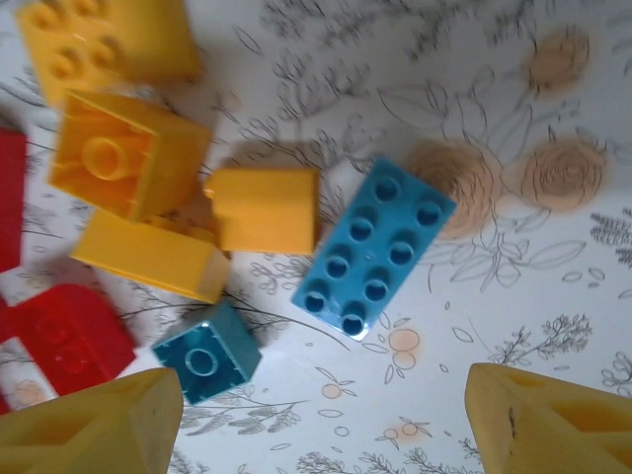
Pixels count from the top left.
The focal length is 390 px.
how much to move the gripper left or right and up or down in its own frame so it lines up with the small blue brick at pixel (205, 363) Left: 48 millimeters, down: 44 millimeters.
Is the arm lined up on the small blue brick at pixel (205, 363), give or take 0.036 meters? No.
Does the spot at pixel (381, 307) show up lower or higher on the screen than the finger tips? Higher.
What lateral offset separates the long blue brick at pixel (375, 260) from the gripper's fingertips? Right: 19 millimeters.
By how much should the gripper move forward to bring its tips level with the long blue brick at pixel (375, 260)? 51 millimeters.
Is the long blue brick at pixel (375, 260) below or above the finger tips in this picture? Above.
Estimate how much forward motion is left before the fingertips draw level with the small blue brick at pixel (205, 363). 53 millimeters.
